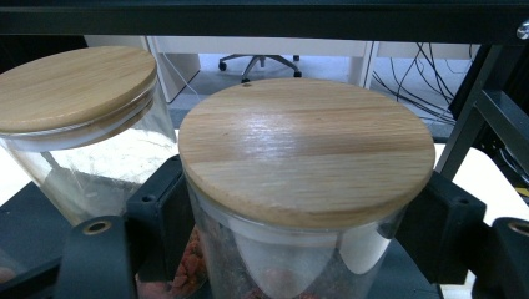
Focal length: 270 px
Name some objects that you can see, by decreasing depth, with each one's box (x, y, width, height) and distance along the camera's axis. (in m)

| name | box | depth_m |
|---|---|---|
| black office chair | [218, 54, 84, 29] | 2.079 |
| white desk | [148, 36, 321, 52] | 1.401 |
| white desk | [0, 148, 529, 151] | 0.289 |
| black metal shelf | [0, 0, 529, 45] | 0.125 |

